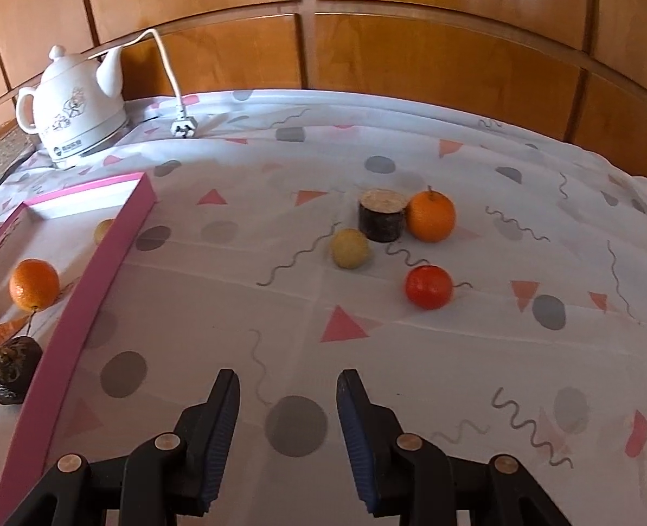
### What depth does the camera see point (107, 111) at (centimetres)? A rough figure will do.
39

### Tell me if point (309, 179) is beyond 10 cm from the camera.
yes

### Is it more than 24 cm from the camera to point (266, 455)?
no

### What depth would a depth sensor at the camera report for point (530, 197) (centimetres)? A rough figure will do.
28

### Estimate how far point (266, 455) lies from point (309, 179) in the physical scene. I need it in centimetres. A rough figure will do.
23

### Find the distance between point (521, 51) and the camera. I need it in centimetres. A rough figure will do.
31

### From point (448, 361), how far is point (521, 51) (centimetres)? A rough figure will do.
40

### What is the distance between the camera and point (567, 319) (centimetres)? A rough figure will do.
19

